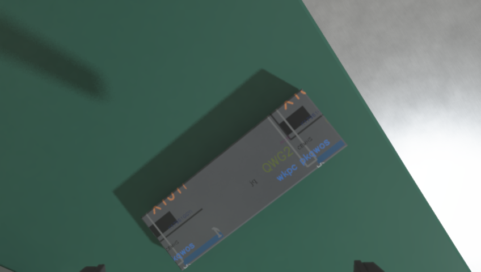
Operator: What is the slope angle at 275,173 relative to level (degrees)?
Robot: 0
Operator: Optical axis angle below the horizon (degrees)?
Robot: 82
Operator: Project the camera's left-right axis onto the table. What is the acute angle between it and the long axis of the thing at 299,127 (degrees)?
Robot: 39
